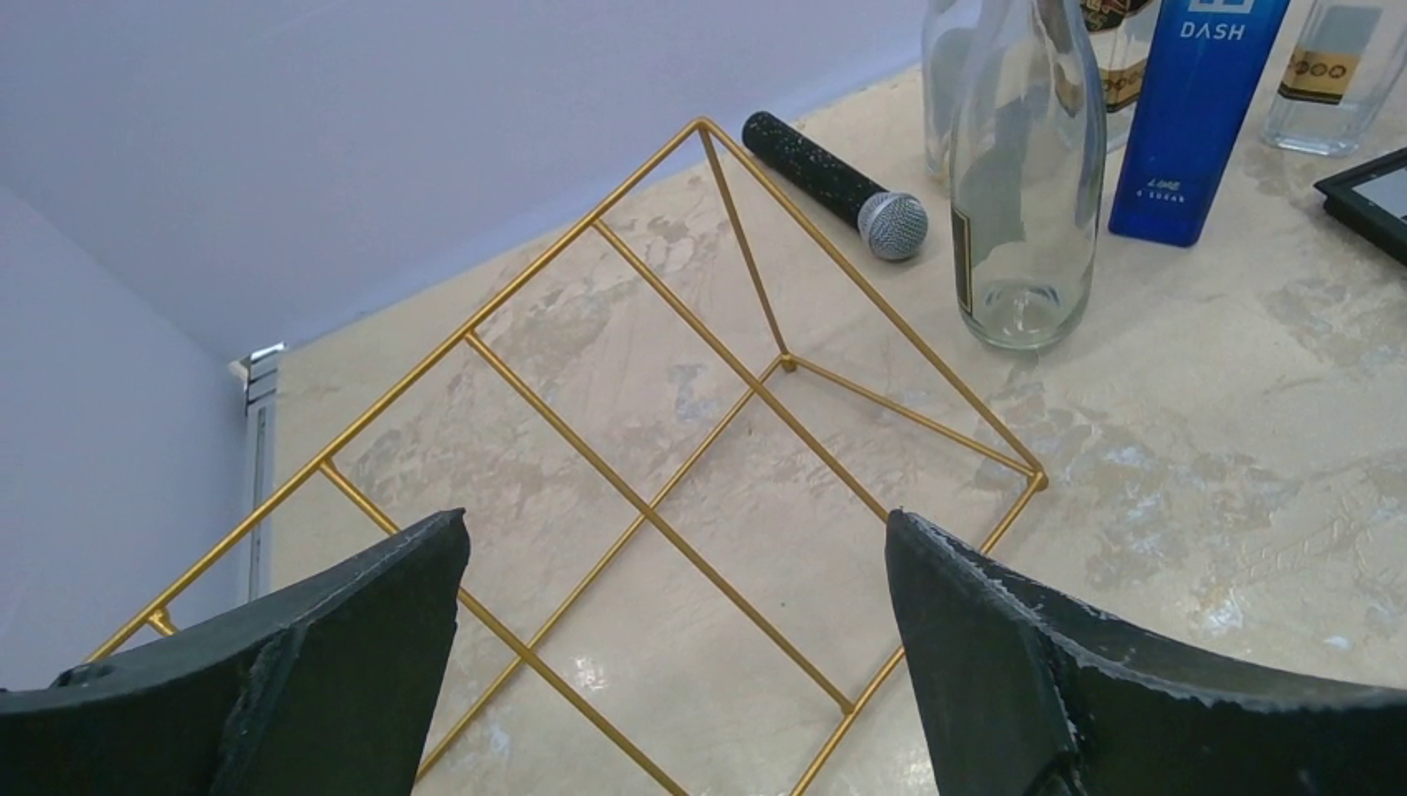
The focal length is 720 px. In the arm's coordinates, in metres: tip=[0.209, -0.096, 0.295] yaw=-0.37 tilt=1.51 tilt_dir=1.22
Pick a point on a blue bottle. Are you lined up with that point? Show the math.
Blue bottle: at (1213, 37)
Going straight down, the gripper lands at: (834, 780)
Offset right in the image ≈ 0.267 m
Offset up in the image ≈ 0.335 m
Image right, in the arm's axes = (cos(yaw), sin(yaw)) = (cos(-0.37), sin(-0.37)) = (0.932, -0.362)
Image up, in the arm's axes = (-sin(yaw), cos(yaw)) = (0.362, 0.932)
Move = offset right × image right + offset up × image up = 0.267 × (0.932, -0.362) + 0.335 × (0.362, 0.932) = (0.370, 0.216) m
Target = tip + move = (0.209, -0.096) + (0.370, 0.216) = (0.579, 0.120) m
Distance to move = √(0.370² + 0.216²) = 0.428 m
Lined up (within 0.02 m)? 0.428 ≥ 0.02, so no
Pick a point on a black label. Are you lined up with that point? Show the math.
Black label: at (959, 219)
Going straight down, the gripper lands at: (834, 780)
Offset right in the image ≈ 0.117 m
Offset up in the image ≈ 0.277 m
Image right, in the arm's axes = (cos(yaw), sin(yaw)) = (cos(-0.37), sin(-0.37)) = (0.932, -0.362)
Image up, in the arm's axes = (-sin(yaw), cos(yaw)) = (0.362, 0.932)
Move = offset right × image right + offset up × image up = 0.117 × (0.932, -0.362) + 0.277 × (0.362, 0.932) = (0.209, 0.216) m
Target = tip + move = (0.209, -0.096) + (0.209, 0.216) = (0.418, 0.120) m
Distance to move = √(0.209² + 0.216²) = 0.301 m
Lined up (within 0.02 m)? 0.301 ≥ 0.02, so no
